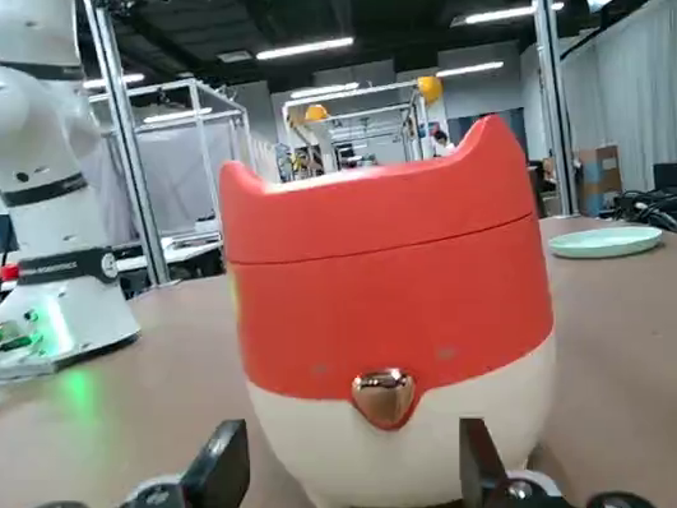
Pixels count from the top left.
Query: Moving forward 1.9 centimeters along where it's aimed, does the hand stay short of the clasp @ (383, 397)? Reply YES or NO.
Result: YES
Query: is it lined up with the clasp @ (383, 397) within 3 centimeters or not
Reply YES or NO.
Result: YES
